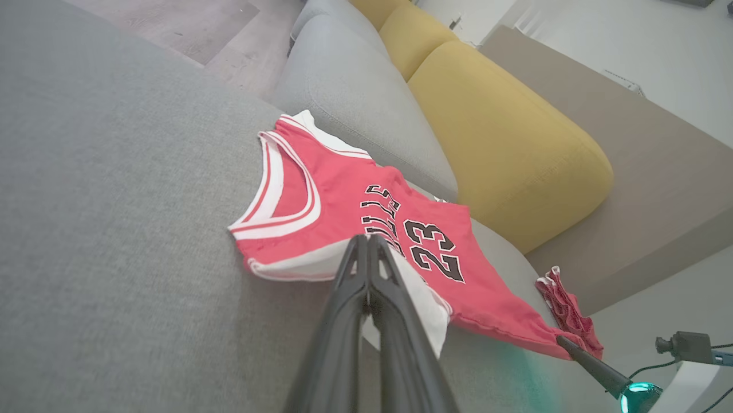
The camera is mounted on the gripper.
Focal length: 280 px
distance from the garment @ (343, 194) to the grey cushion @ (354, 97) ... 47 centimetres
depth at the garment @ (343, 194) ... 34 centimetres
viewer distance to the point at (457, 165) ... 99 centimetres
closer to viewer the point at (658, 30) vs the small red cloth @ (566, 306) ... the small red cloth @ (566, 306)
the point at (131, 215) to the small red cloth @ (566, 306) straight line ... 68 centimetres
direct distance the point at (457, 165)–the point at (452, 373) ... 82 centimetres
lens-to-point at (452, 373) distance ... 28 centimetres
